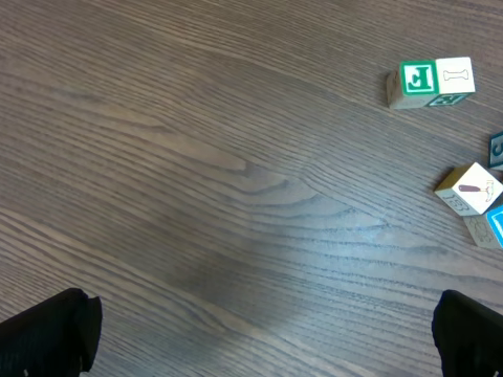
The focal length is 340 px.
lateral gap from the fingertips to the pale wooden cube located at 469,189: right: 6.7 inches
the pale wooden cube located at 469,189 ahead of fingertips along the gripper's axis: 6.6 inches
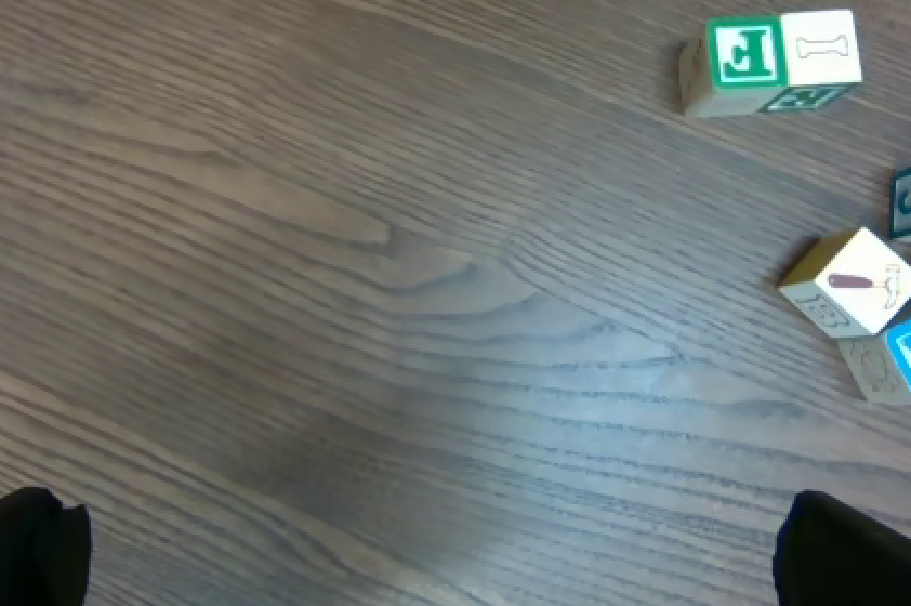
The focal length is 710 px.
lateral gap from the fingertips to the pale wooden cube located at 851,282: right: 6.7 inches
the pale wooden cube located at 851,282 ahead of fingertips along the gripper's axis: 6.6 inches
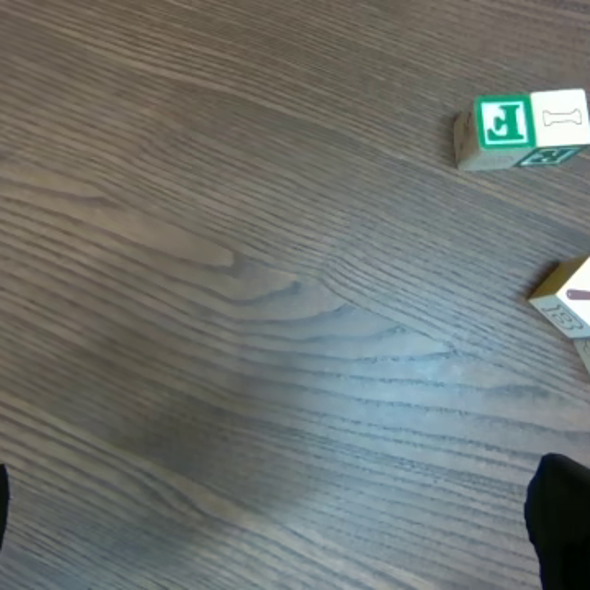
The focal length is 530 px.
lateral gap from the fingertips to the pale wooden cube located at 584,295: right: 6.7 inches
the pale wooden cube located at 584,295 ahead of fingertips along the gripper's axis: 6.6 inches
